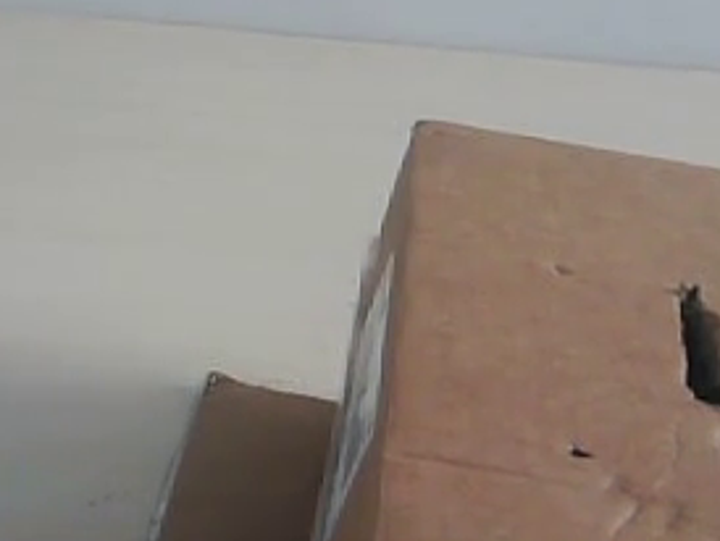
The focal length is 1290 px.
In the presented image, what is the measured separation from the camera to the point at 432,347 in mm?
279

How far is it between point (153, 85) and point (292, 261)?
0.509 ft

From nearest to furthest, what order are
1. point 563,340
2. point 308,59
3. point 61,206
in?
point 563,340 → point 61,206 → point 308,59

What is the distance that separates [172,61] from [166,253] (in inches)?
6.78

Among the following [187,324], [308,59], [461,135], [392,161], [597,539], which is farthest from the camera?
[308,59]

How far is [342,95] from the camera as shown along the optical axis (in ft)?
2.069

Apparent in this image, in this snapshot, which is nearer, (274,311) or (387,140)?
(274,311)

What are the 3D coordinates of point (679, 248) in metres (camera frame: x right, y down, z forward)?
(0.079, -0.005, 0.331)

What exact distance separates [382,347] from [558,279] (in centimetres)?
5.0

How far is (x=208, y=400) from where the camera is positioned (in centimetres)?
41.7

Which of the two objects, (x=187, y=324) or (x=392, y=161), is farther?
(x=392, y=161)

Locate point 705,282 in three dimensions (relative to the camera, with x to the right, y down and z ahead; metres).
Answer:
(0.082, 0.003, 0.318)

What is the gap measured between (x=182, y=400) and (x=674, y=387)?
0.187 metres

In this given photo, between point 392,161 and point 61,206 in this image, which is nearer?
point 61,206

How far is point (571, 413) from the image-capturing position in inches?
10.53

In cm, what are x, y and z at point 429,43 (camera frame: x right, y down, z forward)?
(3.6, -12.0, 69.6)

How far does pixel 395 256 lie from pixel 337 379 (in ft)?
0.445

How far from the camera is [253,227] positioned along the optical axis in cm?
51.8

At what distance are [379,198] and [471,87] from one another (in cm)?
13.1

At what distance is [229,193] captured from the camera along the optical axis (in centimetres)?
53.7

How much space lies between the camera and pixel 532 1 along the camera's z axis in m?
0.688

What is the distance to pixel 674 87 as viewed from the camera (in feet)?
2.274

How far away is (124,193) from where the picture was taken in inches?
20.64
